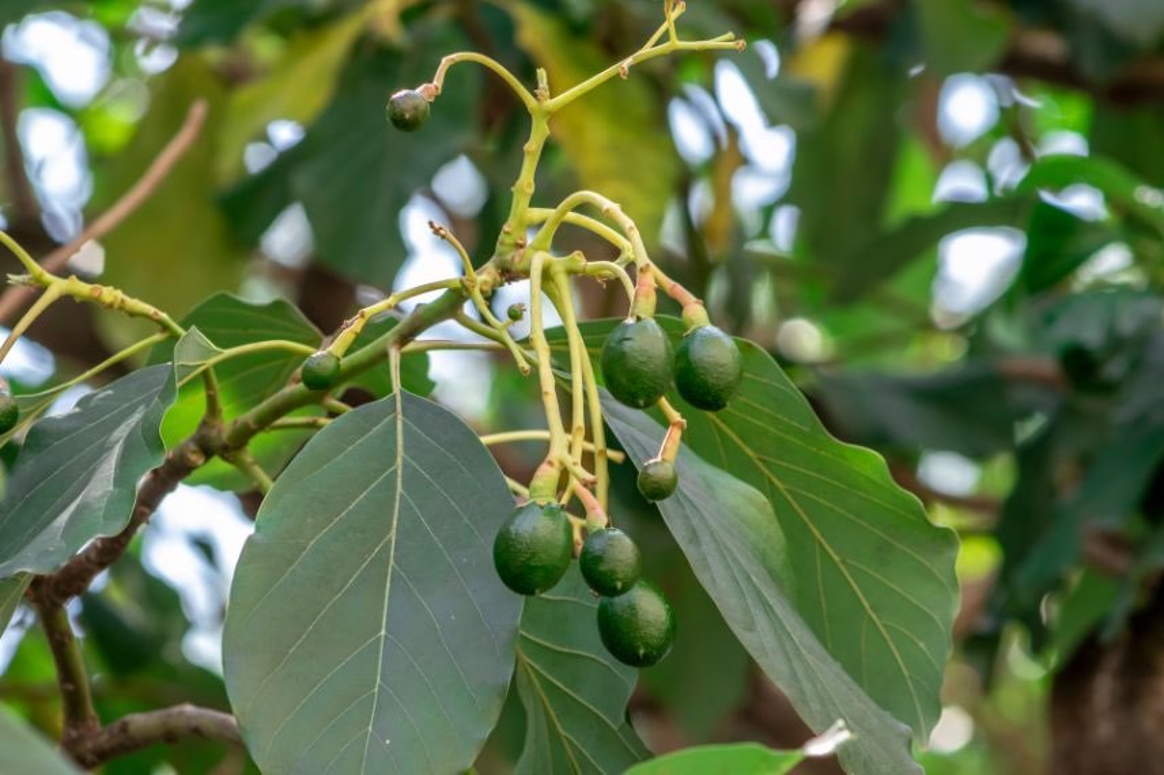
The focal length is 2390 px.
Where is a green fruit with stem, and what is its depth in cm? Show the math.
Location: (533, 548)
Opposite edges: (516, 592), (551, 502)
Span in the image = √((551 - 516)² + (592 - 502)²) = 97 px
Real span ≈ 3.0 cm
Depth = focal length · real span / span in the image = 2390 · 3.0 / 97 = 73.9 cm
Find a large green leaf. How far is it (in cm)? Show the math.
Location: (832, 535)
Opposite edges: (669, 318), (938, 710)
Span in the image = √((938 - 669)² + (710 - 318)²) = 475 px
Real span ≈ 18.2 cm
Depth = focal length · real span / span in the image = 2390 · 18.2 / 475 = 91.6 cm
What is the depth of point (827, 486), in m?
0.91
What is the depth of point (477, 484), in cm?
82.5
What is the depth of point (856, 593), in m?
0.92
